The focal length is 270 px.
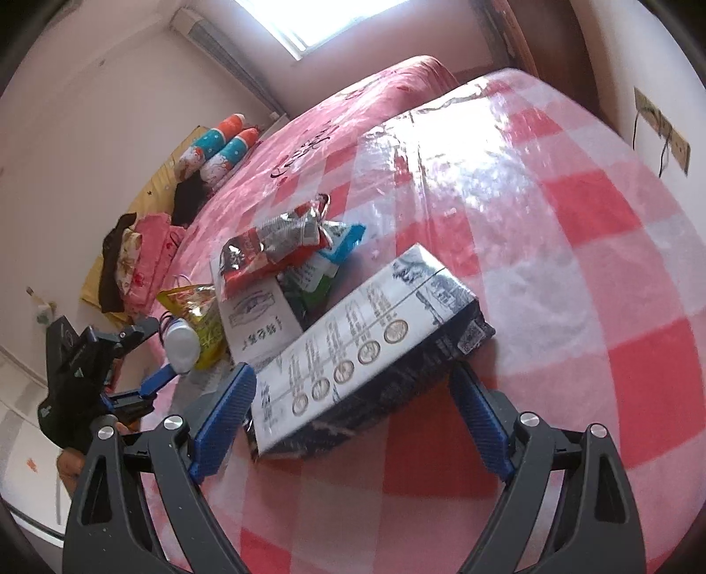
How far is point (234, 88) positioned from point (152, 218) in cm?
191.4

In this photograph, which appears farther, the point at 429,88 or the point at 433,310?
the point at 429,88

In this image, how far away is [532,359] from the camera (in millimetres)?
101

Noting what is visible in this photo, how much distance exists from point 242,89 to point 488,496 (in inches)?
135.66

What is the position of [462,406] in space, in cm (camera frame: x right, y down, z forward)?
(4.2, 4.5, 9.5)

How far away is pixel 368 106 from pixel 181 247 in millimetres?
1444

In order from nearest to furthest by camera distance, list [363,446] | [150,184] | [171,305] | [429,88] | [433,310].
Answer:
1. [433,310]
2. [363,446]
3. [171,305]
4. [429,88]
5. [150,184]

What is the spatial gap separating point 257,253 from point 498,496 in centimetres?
21.0

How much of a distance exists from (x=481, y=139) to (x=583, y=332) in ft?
0.62

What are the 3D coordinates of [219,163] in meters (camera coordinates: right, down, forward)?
(-1.041, -0.984, 1.715)

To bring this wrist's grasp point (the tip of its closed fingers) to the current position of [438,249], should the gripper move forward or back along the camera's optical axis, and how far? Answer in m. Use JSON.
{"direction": "forward", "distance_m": 0.038}

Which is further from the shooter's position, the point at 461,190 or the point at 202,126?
the point at 202,126

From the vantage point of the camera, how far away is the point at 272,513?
0.422ft

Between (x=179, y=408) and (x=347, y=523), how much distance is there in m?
0.21

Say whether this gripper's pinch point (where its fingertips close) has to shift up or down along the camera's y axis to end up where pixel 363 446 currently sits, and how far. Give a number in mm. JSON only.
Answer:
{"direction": "down", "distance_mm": 45}

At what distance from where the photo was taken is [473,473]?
0.294 feet

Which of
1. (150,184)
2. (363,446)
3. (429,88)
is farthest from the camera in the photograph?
(150,184)

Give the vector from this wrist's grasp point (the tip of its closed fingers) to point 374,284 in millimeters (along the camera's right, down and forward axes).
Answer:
(8, -41, 7)

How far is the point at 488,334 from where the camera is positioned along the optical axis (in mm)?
114

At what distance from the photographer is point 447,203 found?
0.602ft

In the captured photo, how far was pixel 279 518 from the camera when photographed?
12.4 cm

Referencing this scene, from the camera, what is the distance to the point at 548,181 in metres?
0.14

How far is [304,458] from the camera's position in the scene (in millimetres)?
142

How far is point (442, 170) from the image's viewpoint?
0.21 m

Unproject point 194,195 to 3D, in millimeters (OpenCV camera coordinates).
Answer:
(-1284, -774, 1798)

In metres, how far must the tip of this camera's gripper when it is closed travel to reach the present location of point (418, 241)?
0.10

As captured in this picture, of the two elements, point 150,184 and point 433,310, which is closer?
point 433,310
